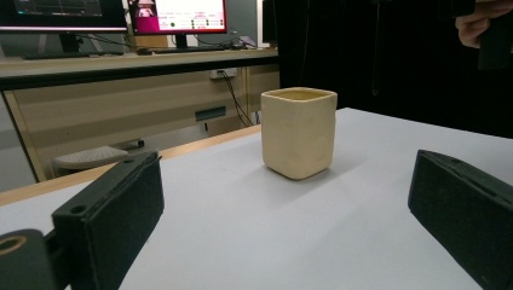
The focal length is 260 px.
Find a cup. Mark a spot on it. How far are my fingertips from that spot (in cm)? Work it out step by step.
Where the fingertips would meet: at (279, 162), depth ≈ 11.4 cm
Cup: at (298, 109), depth ≈ 30.9 cm
Forward = object depth − fingertip depth = 30.9 − 11.4 = 19.5 cm
Right of the fingertips ≈ 3.9 cm
Down from the fingertips ≈ -4.9 cm
Distance = √(forward² + right² + down²) = √(19.5² + 3.9² + (-4.9)²) = 20.5 cm
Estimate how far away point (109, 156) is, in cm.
167.9
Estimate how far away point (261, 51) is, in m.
1.502
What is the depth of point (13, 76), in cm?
81.6
